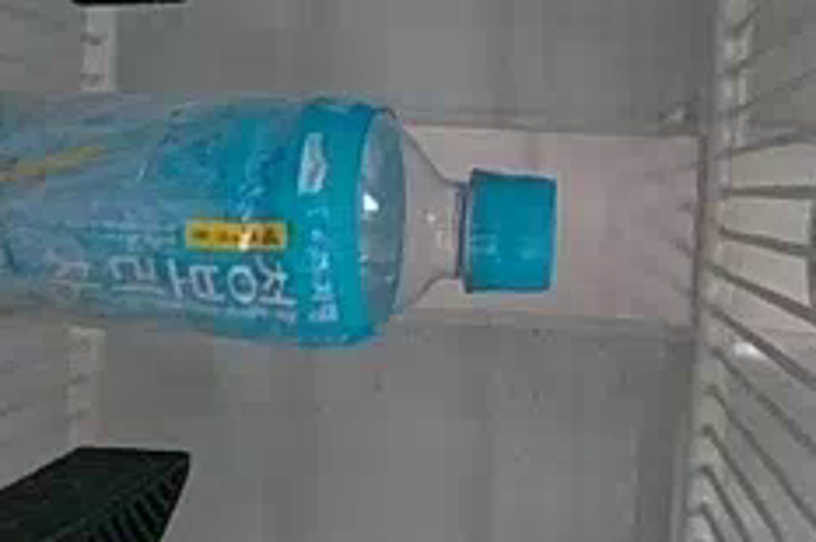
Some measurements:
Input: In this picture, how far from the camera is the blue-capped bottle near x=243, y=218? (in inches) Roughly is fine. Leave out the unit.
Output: 7
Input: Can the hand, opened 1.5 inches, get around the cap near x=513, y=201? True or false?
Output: true
